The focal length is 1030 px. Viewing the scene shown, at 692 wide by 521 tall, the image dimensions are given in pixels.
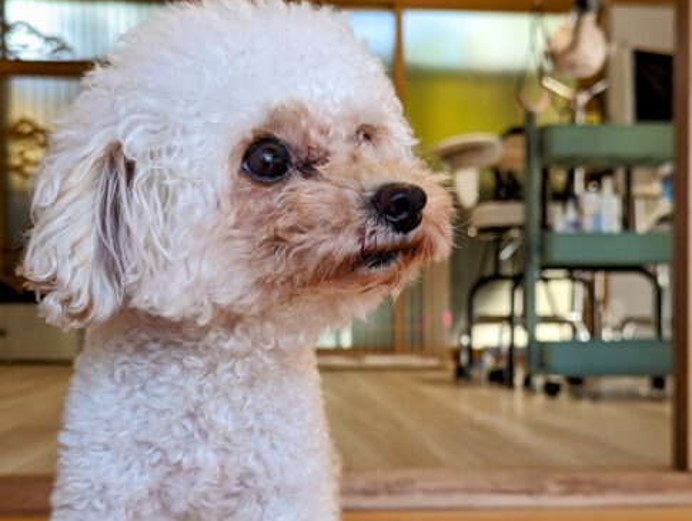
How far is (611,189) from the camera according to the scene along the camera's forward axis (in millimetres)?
4959

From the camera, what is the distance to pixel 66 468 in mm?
801

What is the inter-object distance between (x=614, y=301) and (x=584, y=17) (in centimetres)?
227

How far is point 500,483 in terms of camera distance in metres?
1.98

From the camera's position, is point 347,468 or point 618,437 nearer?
point 347,468

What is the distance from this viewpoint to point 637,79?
447 centimetres

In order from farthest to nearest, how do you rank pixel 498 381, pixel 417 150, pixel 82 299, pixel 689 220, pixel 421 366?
pixel 421 366
pixel 498 381
pixel 689 220
pixel 417 150
pixel 82 299

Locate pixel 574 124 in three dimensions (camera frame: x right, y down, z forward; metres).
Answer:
(0.85, -0.50, 3.85)

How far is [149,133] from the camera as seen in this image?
0.80 meters

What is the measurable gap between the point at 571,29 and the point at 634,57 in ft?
1.25

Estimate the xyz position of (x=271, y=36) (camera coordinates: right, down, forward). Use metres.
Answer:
(-0.06, -0.17, 0.83)

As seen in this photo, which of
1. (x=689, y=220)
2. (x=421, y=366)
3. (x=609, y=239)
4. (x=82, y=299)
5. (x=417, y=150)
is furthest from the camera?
(x=421, y=366)

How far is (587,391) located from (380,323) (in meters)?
2.43

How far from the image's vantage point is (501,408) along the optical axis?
11.8ft

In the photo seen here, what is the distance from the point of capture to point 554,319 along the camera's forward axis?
4933mm

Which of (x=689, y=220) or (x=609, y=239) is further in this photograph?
(x=609, y=239)

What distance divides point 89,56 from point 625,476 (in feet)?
16.2

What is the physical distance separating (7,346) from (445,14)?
11.1 ft

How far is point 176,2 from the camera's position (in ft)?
3.00

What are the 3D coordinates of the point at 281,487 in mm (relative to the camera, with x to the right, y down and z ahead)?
(-51, 179, 809)

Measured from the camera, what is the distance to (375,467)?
2228 mm

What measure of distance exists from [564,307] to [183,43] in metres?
5.87
